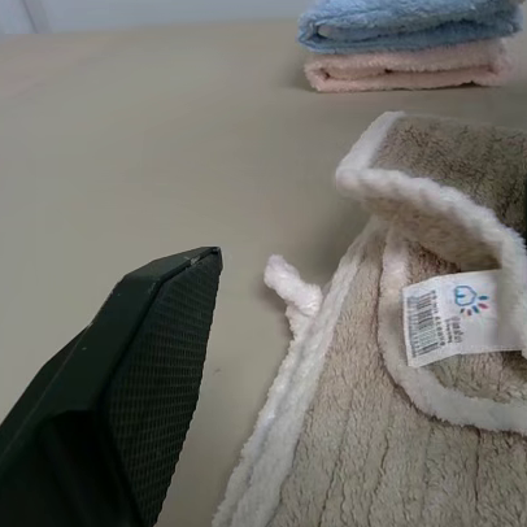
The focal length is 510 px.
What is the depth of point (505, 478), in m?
0.127
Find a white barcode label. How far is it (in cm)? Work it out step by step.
Position in the image: (447, 316)
Endpoints: (403, 326), (498, 309)
Span in pixels = sqrt((498 - 403)^2 + (326 - 309)^2) = 97 px
Real span ≈ 2.7 cm
Distance from the camera = focal length * real span / span in pixels = 510 * 2.7 / 97 = 14.2 cm
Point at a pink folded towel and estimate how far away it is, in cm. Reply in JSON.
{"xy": [403, 66], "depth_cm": 38.2}
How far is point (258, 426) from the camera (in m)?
0.147
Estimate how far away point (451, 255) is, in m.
0.158
